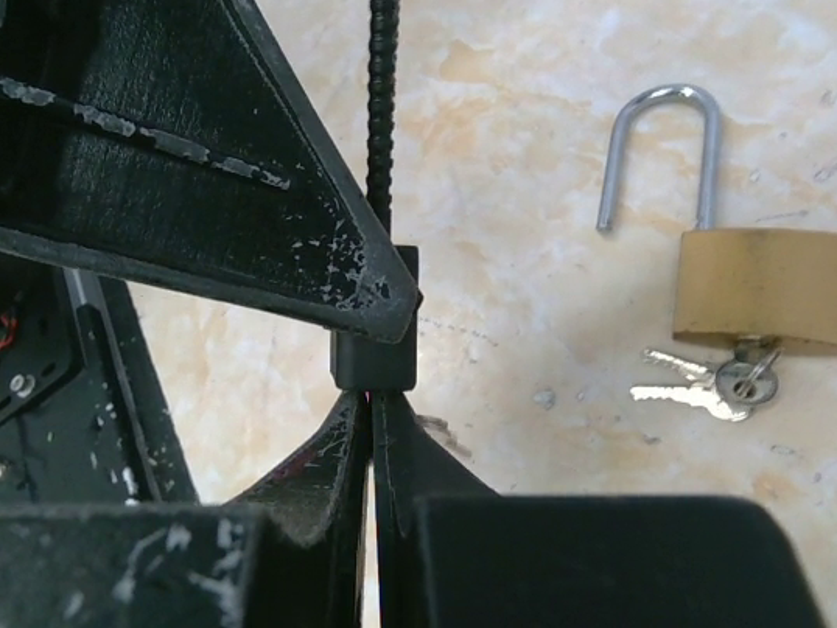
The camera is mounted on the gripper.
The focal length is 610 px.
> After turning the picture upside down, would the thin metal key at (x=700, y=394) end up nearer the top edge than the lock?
Yes.
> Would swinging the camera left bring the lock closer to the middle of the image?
No.
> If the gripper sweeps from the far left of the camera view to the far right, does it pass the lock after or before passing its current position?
After.
